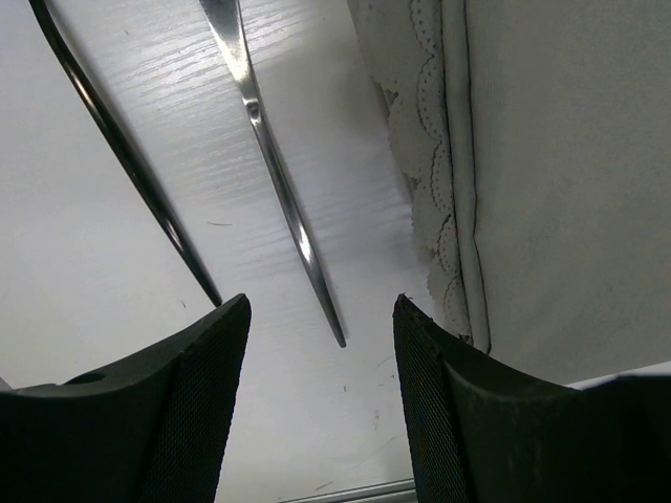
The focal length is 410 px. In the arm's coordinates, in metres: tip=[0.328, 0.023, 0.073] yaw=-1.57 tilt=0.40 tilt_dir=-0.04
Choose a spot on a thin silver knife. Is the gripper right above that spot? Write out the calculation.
Thin silver knife: at (226, 37)
Spot straight below the gripper: (321, 229)
Offset right in the picture: about -0.037 m
Offset up in the picture: about 0.085 m
Picture right, in the arm's axes = (cos(yaw), sin(yaw)) = (cos(-1.57), sin(-1.57)) = (0.001, -1.000)
Picture up, in the arm's axes = (-sin(yaw), cos(yaw)) = (1.000, 0.001)
Move = offset right * picture right + offset up * picture up = -0.037 * (0.001, -1.000) + 0.085 * (1.000, 0.001) = (0.085, 0.037) m
Target = tip + move = (0.328, 0.023) + (0.085, 0.037) = (0.413, 0.060) m
Distance to move = sqrt(0.085^2 + 0.037^2) = 0.093 m
Lined up (within 0.02 m)? 0.093 >= 0.02, so no
